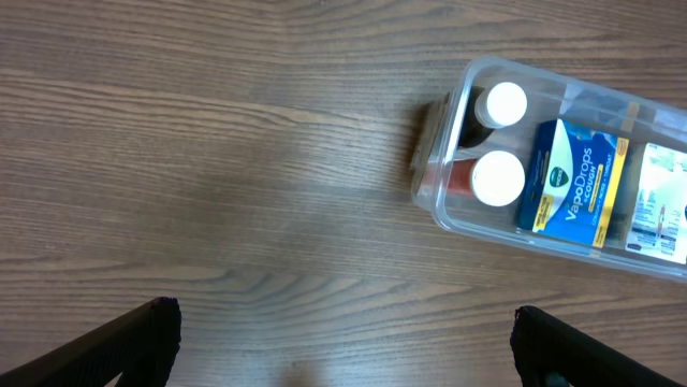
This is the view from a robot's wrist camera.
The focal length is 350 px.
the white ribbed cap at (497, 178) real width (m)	0.034
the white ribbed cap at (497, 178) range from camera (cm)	21.4
